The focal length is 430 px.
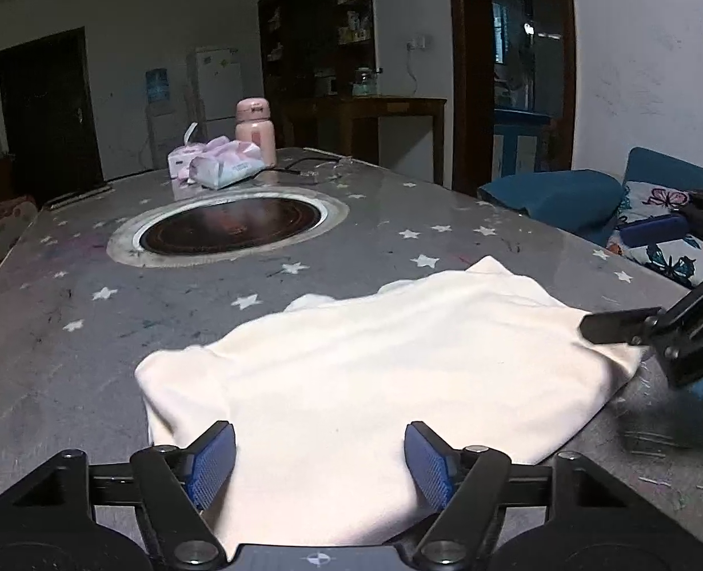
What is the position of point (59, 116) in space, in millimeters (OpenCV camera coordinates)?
(-3042, -1913, 3494)

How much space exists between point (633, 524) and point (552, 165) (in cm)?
371.9

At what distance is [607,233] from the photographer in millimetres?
1364

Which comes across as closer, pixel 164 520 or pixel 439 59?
pixel 164 520

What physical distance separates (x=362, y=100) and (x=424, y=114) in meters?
0.461

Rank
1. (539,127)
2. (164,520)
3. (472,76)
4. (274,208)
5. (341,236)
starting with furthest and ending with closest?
(539,127), (472,76), (274,208), (341,236), (164,520)

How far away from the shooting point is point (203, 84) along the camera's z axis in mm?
3889

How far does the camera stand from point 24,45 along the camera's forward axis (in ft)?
9.706

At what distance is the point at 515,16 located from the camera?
9.986 feet

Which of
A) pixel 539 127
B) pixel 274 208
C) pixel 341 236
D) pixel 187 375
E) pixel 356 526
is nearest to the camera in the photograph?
pixel 356 526

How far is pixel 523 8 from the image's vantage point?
3.043 metres

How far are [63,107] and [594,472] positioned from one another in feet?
16.446

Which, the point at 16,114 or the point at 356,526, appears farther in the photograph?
the point at 16,114

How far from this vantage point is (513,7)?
299.9cm

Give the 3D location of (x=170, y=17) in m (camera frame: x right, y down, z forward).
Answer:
(-1.910, -3.038, 3.709)

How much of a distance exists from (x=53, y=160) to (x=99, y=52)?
4.228 feet

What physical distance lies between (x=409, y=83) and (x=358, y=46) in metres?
0.857

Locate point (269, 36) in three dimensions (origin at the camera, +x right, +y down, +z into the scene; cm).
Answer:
(-87.2, -288.1, 420.5)

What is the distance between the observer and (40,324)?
11.82 inches

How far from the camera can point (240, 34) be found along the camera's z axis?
13.699 ft

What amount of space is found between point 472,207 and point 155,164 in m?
4.459

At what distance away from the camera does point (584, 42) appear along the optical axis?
1525 millimetres

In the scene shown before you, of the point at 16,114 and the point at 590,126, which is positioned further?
the point at 16,114
